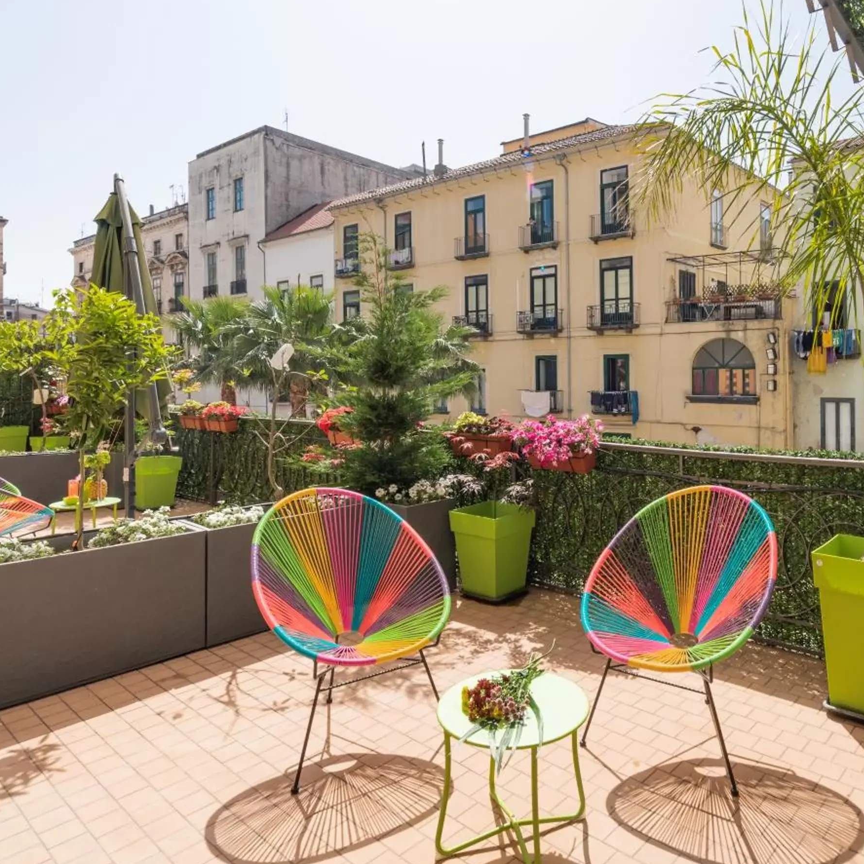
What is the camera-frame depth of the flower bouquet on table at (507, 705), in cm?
214.3
